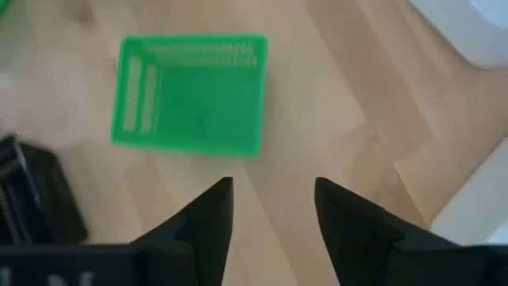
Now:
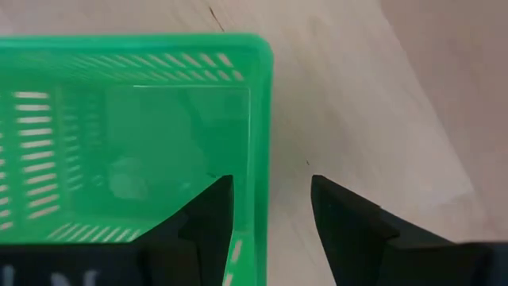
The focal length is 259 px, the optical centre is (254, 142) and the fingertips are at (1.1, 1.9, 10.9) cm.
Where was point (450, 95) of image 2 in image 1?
[353, 73]
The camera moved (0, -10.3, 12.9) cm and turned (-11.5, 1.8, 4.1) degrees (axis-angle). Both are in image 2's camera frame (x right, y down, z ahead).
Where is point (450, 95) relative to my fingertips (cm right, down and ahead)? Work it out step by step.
Match in image 1: (353, 73)
Lens distortion: small
With the camera's turn undone = (353, 73) rotated by (11.5, -1.8, -4.1) degrees = (344, 7)
Shift in x = 344 - 450 = -106 px
Pixels from centre = 344 - 254 = 90 px
Depth = (focal length * move right - pixels from centre * move ahead) / shift = (259 * 0 - 90 * 12.9) / (-106) = (0 - 1161) / (-106) = -1161 / (-106) = 11.0 cm
Right of the camera: about 8.5 cm
Down from the camera: about -2.0 cm
Offset = (right, down, depth) - fingertips = (8.5, -2.0, 11.0) - (1.1, 1.9, 10.9) = (7.4, -3.9, 0.1) cm
Between the fingers? no
